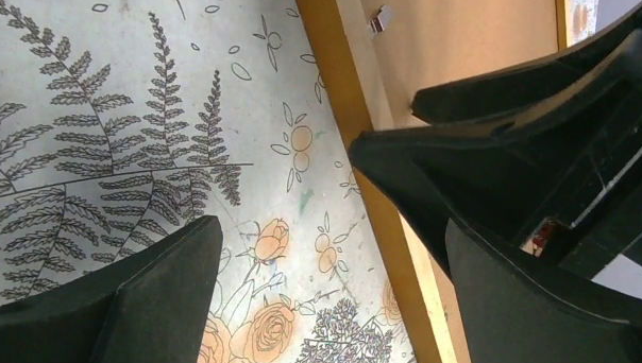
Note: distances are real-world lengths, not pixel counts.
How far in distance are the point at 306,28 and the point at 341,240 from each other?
3.95 inches

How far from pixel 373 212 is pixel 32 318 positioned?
0.606 feet

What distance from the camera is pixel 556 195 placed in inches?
5.09

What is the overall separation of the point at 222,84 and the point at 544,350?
126 millimetres

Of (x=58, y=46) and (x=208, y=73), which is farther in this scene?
(x=208, y=73)

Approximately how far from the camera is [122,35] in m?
0.132

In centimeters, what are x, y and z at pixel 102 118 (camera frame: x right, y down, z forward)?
(-6.2, -1.8, 13.1)

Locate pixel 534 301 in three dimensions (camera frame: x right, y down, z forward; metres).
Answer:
(0.039, 0.022, 0.082)

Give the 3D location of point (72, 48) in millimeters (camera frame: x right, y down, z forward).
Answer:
(-66, -36, 123)

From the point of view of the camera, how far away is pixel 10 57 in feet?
0.370

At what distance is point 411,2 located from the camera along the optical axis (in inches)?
9.13

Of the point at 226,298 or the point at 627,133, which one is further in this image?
the point at 226,298

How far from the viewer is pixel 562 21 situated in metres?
0.444

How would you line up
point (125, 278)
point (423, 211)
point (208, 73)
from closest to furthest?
point (125, 278) → point (208, 73) → point (423, 211)

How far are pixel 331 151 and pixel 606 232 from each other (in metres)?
0.115

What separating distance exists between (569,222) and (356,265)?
122 mm

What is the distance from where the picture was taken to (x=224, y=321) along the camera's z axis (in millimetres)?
175

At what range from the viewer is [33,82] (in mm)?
117

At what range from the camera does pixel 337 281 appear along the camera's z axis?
0.225 metres

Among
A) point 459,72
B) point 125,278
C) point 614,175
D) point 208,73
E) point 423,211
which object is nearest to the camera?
point 125,278

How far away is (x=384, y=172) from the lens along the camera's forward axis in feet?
0.599

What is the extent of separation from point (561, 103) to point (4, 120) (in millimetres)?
140

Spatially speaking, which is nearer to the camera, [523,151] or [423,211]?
[523,151]
